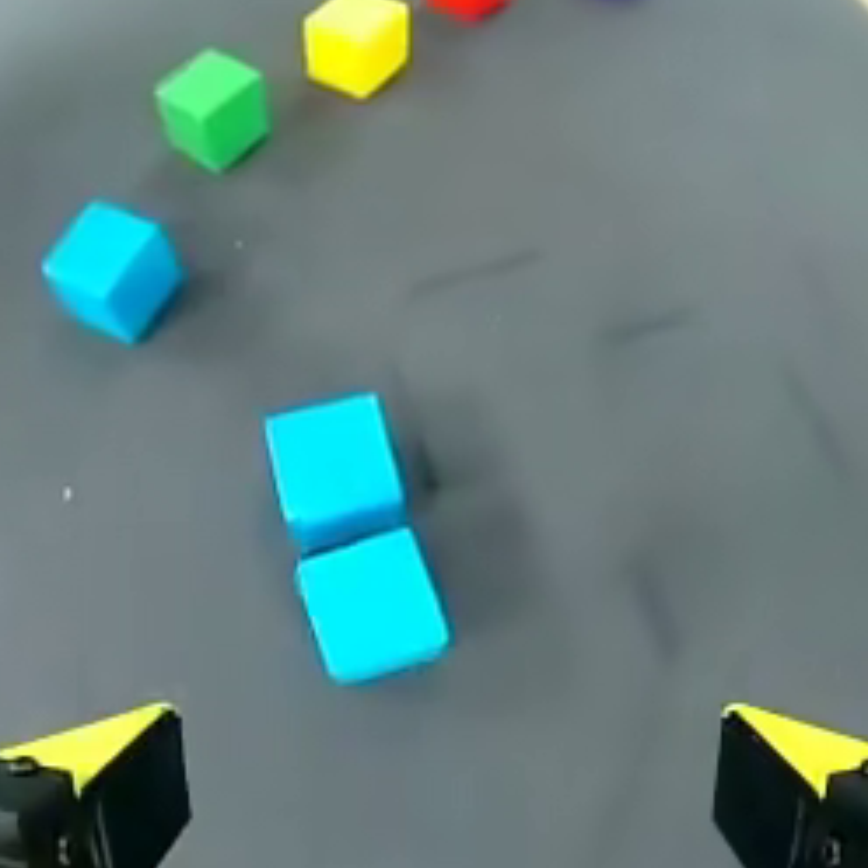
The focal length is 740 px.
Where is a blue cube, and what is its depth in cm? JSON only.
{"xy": [372, 603], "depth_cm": 17.3}
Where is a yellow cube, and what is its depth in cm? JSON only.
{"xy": [358, 29], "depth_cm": 24.7}
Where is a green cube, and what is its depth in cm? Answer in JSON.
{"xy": [218, 96], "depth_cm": 22.9}
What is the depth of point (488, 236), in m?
0.251
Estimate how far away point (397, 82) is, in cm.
27.6
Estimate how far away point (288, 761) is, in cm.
18.4
